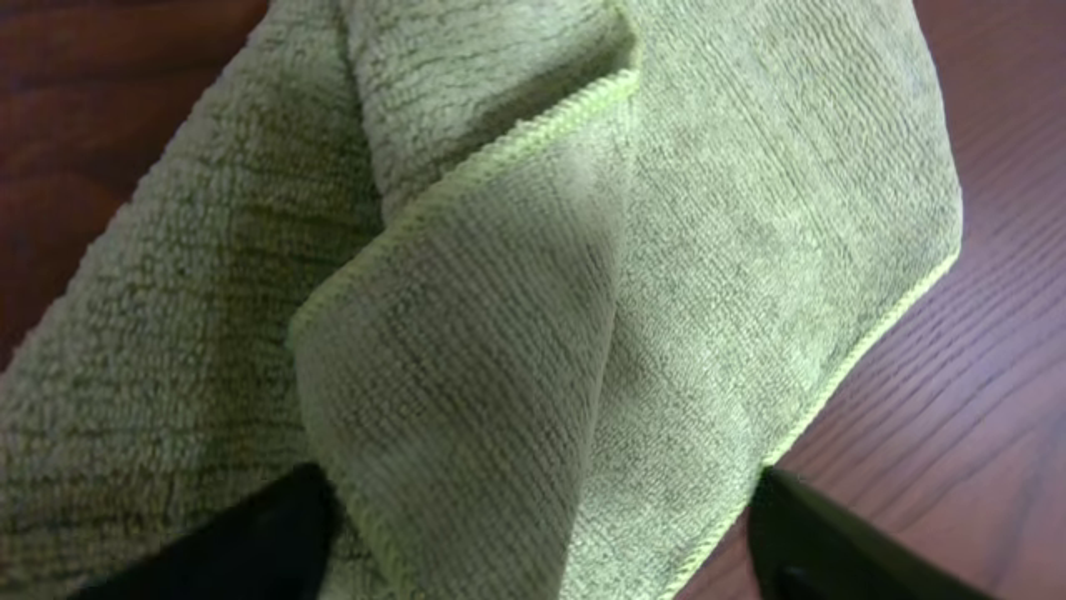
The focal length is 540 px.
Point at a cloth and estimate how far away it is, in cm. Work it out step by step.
Position in the image: (693, 230)
Edges: (60, 299), (915, 299)
Size in pixels = 915 - 60 = 855 px
Actual size: about 20.4 cm
Distance from the camera = focal length * actual size / size in pixels = 540 * 20.4 / 855 = 12.9 cm
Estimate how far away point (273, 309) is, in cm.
10.5
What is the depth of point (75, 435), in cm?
9.3
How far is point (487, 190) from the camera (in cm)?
8.8
